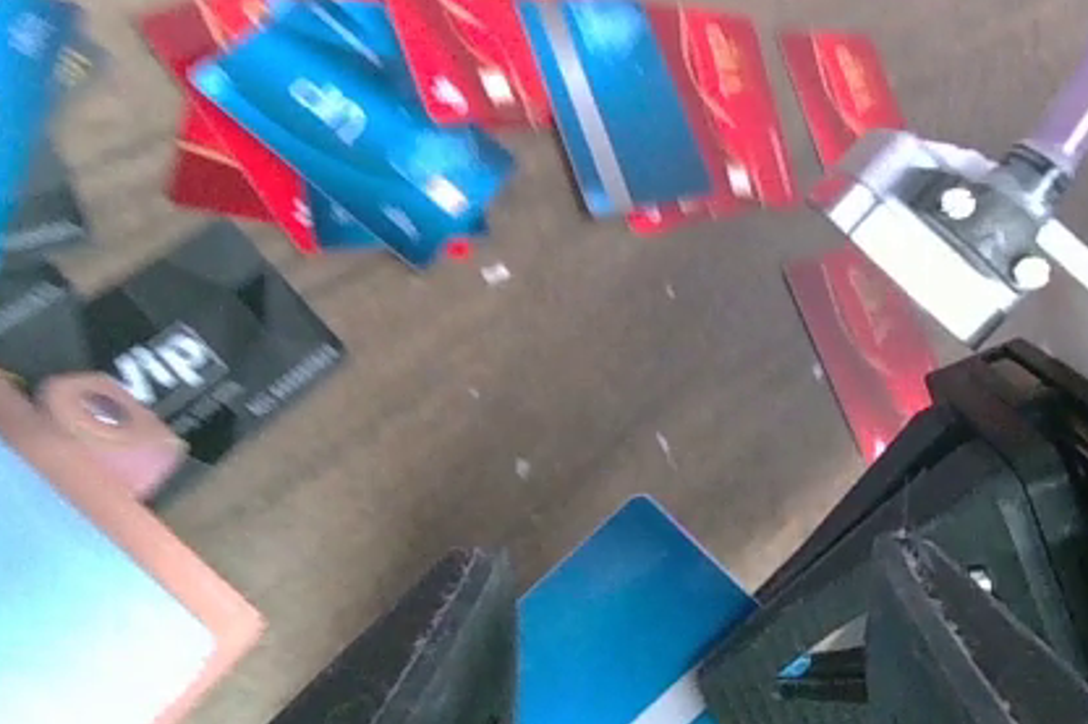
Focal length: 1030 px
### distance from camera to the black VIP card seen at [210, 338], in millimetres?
267 millimetres.

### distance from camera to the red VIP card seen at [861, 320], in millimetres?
386 millimetres.

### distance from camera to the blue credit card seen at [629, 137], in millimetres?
362 millimetres.

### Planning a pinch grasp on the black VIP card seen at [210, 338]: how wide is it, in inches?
1.9 inches.

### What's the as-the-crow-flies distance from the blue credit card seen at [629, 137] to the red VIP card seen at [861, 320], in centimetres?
11.1 centimetres.

